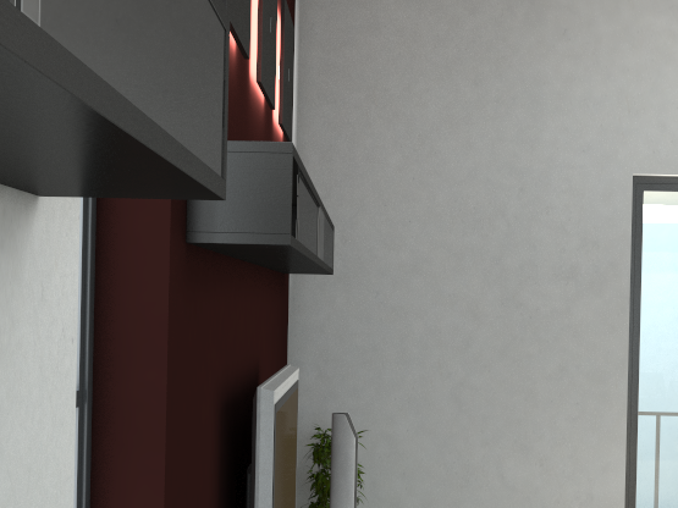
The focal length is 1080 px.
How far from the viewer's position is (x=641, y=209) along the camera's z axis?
7223 millimetres

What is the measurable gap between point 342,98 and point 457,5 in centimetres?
97

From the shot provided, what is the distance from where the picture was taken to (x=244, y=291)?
4.67 meters

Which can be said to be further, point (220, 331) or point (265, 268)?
point (265, 268)

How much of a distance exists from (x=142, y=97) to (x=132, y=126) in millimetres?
67

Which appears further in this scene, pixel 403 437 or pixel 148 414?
pixel 403 437

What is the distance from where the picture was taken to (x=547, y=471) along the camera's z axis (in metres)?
7.06

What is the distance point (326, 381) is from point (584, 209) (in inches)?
80.5

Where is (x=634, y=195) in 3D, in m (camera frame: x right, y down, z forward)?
(1.98, -0.39, 7.23)

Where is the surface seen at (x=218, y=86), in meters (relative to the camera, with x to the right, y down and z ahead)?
(-0.18, -0.26, 1.68)

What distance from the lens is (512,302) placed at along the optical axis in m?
7.12

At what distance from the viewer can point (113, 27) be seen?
3.31 ft

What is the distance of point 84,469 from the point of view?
2.86m

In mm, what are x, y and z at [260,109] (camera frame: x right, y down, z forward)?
(-370, -685, 5192)

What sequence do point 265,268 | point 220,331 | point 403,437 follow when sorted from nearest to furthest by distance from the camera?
point 220,331
point 265,268
point 403,437

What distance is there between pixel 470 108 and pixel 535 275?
1184 mm

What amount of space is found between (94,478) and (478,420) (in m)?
4.50

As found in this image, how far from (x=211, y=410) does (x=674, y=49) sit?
15.5 ft

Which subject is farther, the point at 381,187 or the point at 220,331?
the point at 381,187

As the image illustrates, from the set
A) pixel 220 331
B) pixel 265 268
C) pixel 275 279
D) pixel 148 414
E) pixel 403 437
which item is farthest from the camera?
pixel 403 437

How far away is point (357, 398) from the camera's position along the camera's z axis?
23.4 feet

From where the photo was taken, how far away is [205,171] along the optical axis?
5.11 feet

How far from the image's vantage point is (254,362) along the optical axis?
5.12 m
